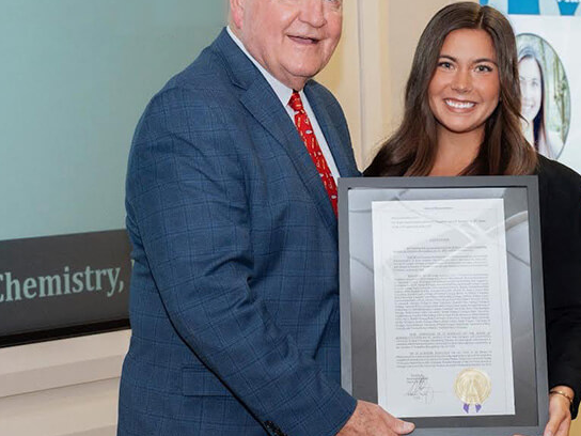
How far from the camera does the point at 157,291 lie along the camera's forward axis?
6.11ft

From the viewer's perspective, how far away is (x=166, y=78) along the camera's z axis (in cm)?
287

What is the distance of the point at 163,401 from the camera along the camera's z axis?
1.84m

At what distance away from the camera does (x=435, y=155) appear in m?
2.19

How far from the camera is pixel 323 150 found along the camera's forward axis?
80.8 inches

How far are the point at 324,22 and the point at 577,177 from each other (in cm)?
60

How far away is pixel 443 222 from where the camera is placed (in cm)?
191

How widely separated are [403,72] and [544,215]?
1.29m

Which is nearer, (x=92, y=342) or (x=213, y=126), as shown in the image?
(x=213, y=126)

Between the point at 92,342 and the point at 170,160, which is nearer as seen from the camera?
the point at 170,160

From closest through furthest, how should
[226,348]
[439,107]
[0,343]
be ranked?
[226,348]
[439,107]
[0,343]

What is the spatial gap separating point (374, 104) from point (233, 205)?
4.75ft

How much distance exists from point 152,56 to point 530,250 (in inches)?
52.1

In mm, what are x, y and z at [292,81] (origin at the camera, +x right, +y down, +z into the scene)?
(3, -251, 1943)

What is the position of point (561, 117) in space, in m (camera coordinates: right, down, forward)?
(1.00, -0.37, 3.86)

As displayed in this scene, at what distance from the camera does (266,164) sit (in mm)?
1811

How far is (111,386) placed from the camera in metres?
2.72

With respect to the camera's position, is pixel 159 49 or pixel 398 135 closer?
pixel 398 135

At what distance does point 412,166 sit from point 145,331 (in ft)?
2.20

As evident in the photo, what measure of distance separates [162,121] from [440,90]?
2.07ft

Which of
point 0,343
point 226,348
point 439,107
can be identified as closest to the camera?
point 226,348

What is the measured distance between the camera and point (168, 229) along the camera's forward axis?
1.74 meters

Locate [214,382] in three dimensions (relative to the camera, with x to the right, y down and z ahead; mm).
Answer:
(-131, 282, 1827)
